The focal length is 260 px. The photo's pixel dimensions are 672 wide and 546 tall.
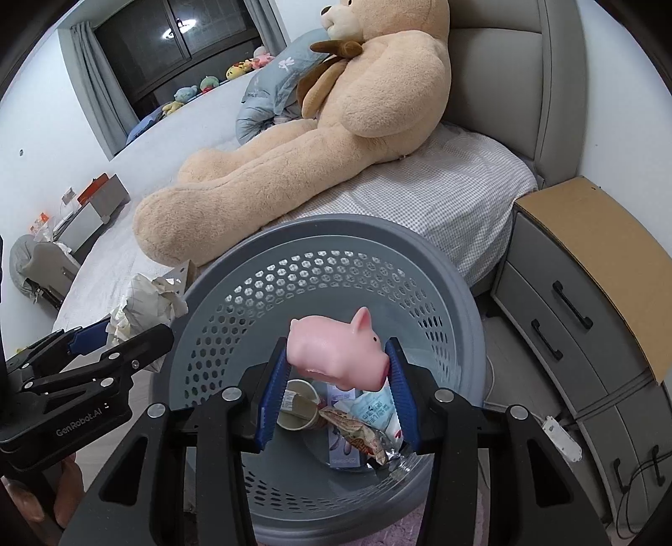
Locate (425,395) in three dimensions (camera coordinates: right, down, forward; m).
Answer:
(0.029, 0.036, 0.078)

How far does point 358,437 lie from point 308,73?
83.2cm

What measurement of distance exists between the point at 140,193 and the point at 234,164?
139.3cm

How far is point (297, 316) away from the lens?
1.039 feet

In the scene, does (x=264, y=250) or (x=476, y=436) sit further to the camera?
(x=264, y=250)

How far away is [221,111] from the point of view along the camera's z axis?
4.097 ft

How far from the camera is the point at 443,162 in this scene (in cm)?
50.8

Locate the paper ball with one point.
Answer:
(147,298)

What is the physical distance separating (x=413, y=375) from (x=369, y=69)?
51.1cm

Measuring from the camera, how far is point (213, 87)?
1278mm

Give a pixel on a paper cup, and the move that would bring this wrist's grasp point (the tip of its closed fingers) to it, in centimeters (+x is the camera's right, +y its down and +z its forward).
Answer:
[296, 405], offset (-5.3, 11.6, 17.4)

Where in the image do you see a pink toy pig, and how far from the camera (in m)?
(336, 353), 0.101 m

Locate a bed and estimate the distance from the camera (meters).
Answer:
[441, 189], 0.454 meters

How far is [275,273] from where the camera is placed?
276mm

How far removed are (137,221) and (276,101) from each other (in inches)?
27.83

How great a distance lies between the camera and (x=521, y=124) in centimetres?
42.4

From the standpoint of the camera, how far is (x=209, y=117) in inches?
49.27

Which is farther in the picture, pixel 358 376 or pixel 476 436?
pixel 358 376

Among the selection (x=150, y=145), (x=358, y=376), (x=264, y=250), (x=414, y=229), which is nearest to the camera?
(x=358, y=376)

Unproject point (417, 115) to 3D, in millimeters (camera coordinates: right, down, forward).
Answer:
(141, -303, 368)

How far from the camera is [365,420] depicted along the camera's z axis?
0.979 ft
